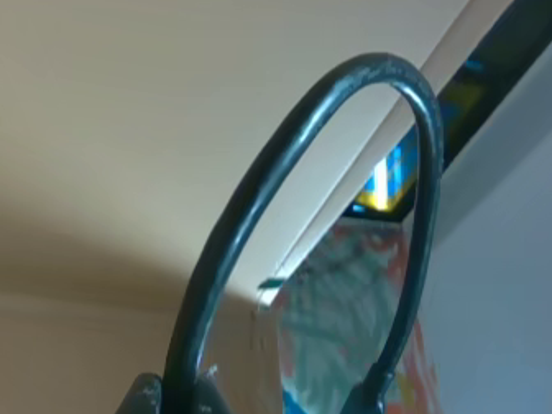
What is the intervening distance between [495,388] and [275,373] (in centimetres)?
185.2

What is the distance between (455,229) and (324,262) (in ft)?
2.215

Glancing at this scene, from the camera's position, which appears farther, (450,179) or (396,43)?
(450,179)

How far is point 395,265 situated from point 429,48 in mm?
2678

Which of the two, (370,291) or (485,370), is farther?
(370,291)

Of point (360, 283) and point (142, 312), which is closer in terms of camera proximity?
point (142, 312)

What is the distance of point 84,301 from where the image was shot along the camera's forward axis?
966mm

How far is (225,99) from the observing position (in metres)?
0.577

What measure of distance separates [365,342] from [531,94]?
4.451 feet

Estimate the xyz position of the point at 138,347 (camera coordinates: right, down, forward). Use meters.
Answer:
(-0.251, 0.257, 0.942)

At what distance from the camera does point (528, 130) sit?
2.486 metres

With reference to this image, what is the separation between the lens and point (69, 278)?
0.898 metres

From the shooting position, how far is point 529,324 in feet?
7.852

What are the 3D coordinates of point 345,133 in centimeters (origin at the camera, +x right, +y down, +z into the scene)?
(7.7, -8.5, 64.3)

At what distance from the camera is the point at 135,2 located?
0.467 m

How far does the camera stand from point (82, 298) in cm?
96.0

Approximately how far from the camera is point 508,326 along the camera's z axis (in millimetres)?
2486

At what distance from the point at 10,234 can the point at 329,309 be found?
2.248 metres

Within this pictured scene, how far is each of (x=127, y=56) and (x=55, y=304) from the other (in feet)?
1.983

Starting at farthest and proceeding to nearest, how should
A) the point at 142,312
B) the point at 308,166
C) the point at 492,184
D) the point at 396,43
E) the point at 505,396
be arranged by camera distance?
the point at 492,184
the point at 505,396
the point at 142,312
the point at 308,166
the point at 396,43

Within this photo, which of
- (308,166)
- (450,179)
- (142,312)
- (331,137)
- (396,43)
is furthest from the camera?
(450,179)

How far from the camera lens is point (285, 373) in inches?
101.51

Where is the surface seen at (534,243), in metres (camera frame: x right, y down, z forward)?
(1.043, 0.153, 2.408)
